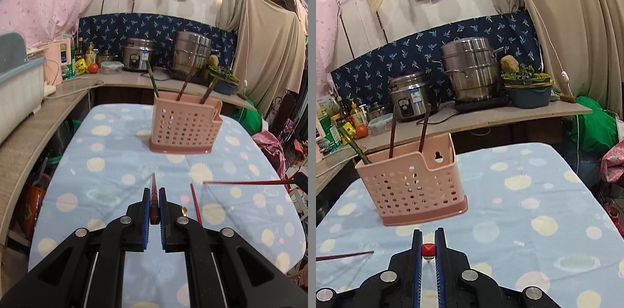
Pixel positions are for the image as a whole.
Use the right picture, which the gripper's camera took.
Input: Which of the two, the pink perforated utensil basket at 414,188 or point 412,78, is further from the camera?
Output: point 412,78
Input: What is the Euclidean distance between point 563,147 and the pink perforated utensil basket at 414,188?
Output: about 92.8 centimeters
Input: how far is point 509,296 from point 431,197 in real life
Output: about 31.8 centimeters
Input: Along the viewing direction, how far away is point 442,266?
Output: about 7.8 centimeters
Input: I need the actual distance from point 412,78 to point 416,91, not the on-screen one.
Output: about 8.0 centimeters
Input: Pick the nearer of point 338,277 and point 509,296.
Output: point 509,296
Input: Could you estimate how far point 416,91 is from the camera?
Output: about 103.9 centimeters
